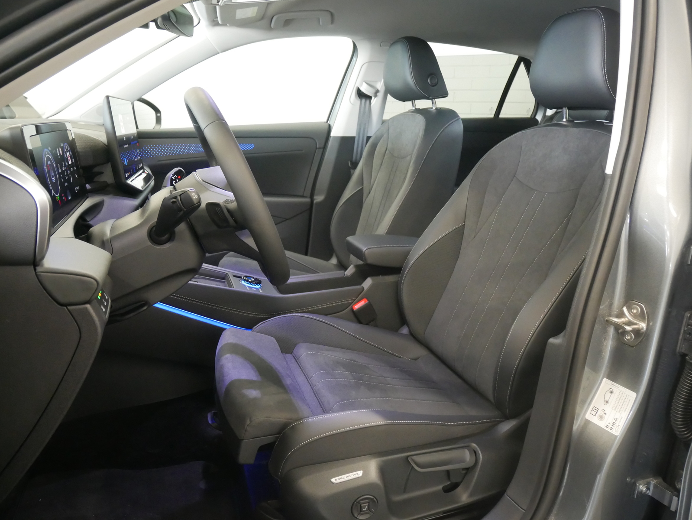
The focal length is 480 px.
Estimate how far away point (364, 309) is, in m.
1.291
